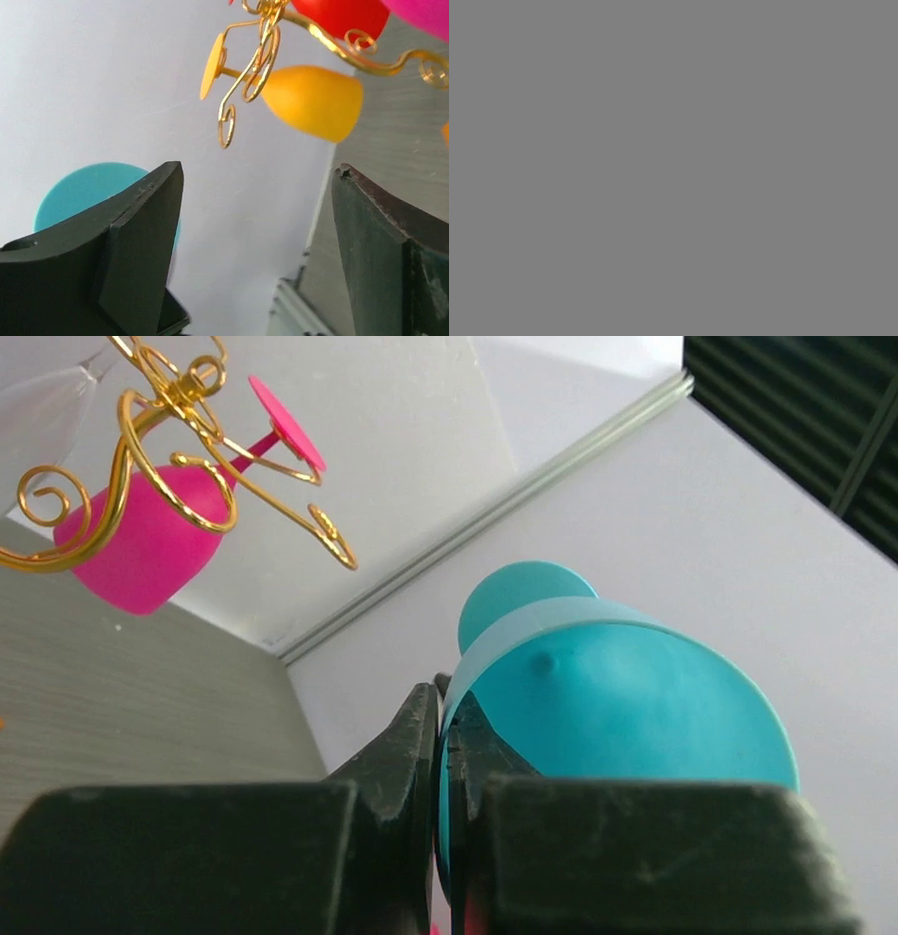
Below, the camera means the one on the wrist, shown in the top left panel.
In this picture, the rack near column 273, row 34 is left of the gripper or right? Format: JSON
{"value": "right"}
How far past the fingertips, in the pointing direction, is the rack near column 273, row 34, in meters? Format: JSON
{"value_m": 0.187}
